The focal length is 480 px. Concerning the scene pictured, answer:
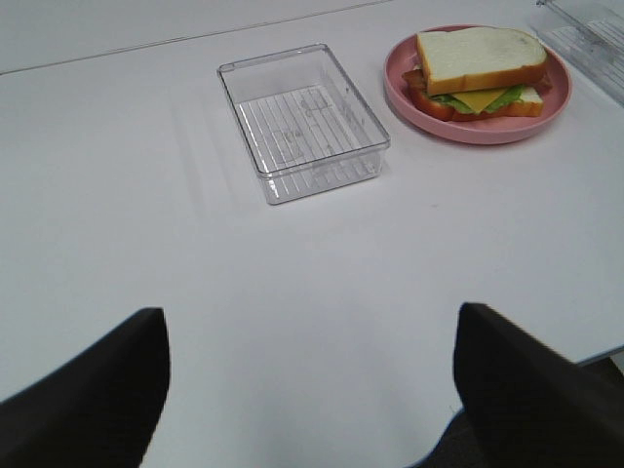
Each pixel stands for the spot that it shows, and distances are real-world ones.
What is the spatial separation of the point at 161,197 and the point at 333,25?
0.374 meters

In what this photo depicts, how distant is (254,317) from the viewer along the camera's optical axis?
0.394 meters

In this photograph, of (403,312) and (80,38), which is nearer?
(403,312)

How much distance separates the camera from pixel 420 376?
359 millimetres

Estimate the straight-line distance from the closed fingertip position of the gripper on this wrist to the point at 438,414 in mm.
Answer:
263

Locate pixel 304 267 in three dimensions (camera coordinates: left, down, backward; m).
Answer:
(0.005, 0.049, -0.425)

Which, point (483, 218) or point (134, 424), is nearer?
point (134, 424)

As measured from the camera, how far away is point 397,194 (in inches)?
18.87

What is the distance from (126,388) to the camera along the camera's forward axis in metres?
0.095

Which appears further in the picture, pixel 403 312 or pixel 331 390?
pixel 403 312

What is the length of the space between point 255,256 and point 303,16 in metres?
0.432

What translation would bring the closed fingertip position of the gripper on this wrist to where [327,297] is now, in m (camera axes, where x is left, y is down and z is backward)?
(-0.014, 0.040, -0.283)

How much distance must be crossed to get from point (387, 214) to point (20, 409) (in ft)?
1.335

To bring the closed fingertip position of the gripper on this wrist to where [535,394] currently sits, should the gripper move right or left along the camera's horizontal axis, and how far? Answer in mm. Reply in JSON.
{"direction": "right", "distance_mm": 39}

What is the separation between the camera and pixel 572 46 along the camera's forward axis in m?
0.623

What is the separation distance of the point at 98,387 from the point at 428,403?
0.309m

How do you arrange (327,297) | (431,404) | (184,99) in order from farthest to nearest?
(184,99), (327,297), (431,404)

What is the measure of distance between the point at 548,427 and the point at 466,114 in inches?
18.99

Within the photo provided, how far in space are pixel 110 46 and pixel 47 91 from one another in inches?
4.46

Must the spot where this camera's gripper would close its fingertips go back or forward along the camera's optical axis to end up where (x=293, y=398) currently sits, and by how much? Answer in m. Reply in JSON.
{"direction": "forward", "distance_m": 0.230}

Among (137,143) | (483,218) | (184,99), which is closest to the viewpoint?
(483,218)

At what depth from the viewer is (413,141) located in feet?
1.735

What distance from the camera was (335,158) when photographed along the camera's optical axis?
1.477 feet

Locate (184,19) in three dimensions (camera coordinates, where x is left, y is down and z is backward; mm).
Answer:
(184, -284, -710)

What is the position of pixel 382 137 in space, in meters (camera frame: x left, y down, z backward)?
(-0.070, -0.073, -0.468)

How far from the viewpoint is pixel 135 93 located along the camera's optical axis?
0.596 metres

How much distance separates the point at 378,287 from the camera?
41.0 centimetres
